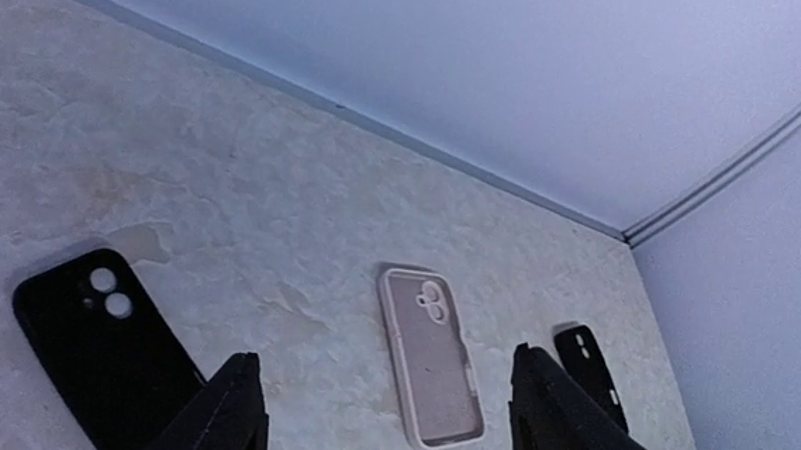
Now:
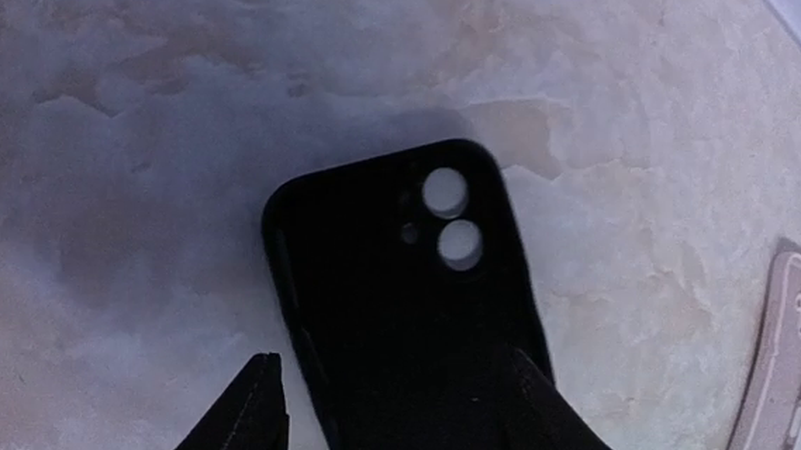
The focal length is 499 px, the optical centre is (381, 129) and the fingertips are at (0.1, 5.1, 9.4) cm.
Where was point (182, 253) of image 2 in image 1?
out of view
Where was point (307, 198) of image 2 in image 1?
[31, 292]
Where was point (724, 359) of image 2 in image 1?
[356, 349]
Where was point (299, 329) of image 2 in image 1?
[45, 360]
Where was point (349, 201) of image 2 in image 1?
[53, 290]
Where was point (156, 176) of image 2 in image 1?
out of view
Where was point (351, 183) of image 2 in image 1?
[51, 281]
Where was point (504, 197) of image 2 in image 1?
[135, 277]
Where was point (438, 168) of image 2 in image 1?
[96, 268]
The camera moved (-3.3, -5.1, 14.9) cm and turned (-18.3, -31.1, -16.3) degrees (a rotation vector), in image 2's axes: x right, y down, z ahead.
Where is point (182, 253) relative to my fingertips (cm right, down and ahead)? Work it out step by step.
Match in image 1: out of view, so can't triangulate
Estimated depth ≈ 13.1 cm
Right of the camera ≈ -5.7 cm
Down from the camera ≈ 3.6 cm
Offset = (right, down, depth) - fingertips = (-5.7, 3.6, 13.1) - (0.1, 5.1, 9.4) = (-5.8, -1.5, 3.7) cm
Is that point where the fingertips would close? no
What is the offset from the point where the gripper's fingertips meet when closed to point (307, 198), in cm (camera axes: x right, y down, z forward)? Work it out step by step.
Match in image 1: (31, 292)
Lens distortion: too large to triangulate
Estimated depth ≈ 13.8 cm
Right of the camera = (x - centre x) * depth / focal length = (307 - 381) * 13.8 / 499 = -2.0 cm
Down from the camera = (y - centre y) * depth / focal length = (198 - 129) * 13.8 / 499 = 1.9 cm
Offset = (right, down, depth) - fingertips = (-2.0, 1.9, 13.8) - (0.1, 5.1, 9.4) = (-2.1, -3.2, 4.4) cm
Is that point where the fingertips would close? no
